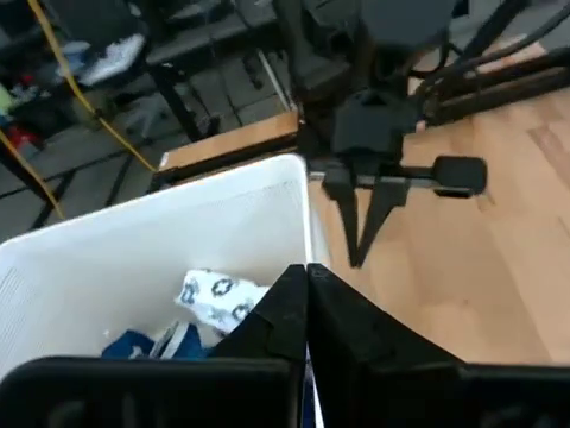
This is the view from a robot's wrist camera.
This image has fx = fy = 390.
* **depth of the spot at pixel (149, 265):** 0.4 metres
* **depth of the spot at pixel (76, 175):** 3.0 metres
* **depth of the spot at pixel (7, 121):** 2.0 metres
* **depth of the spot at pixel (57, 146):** 3.5 metres
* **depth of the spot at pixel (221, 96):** 2.8 metres
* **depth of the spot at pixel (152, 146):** 2.8 metres
